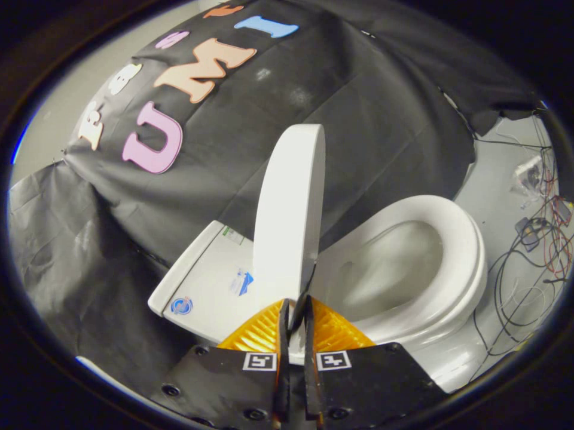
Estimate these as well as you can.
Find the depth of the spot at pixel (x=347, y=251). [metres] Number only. 0.393
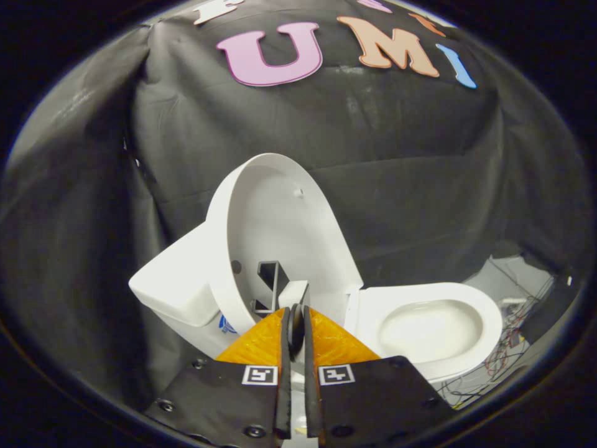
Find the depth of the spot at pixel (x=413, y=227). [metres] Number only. 0.659
